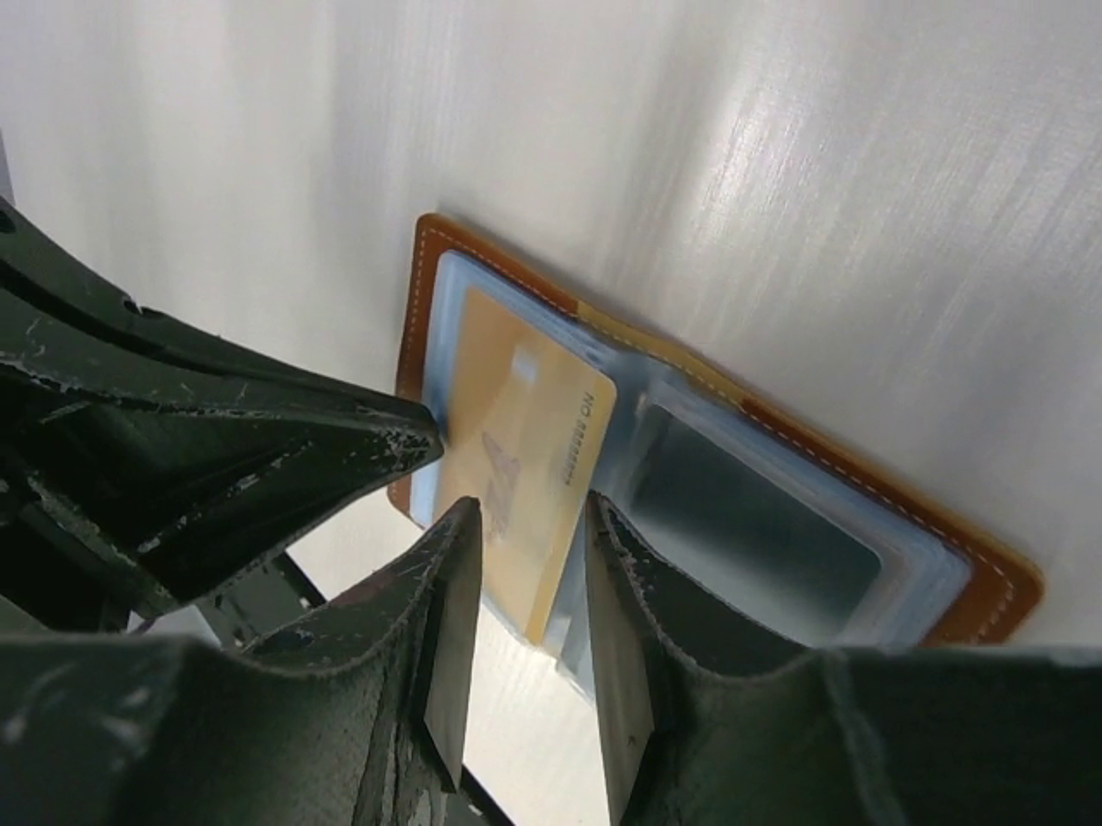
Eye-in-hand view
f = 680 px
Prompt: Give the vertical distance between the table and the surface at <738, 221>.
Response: It's 0.000 metres up.

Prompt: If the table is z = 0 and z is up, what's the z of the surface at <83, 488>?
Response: Its height is 0.094 metres.

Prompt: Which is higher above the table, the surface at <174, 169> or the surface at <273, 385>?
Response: It's the surface at <273, 385>.

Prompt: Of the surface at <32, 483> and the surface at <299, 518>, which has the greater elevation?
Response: It's the surface at <32, 483>.

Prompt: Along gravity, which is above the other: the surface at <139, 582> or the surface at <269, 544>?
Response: The surface at <139, 582> is higher.

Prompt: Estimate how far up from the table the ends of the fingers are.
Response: The drop is 0.027 metres.

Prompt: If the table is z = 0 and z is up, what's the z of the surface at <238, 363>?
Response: Its height is 0.055 metres.

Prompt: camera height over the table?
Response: The camera is at 0.122 metres.

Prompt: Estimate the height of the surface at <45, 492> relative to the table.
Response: It's 0.101 metres up.

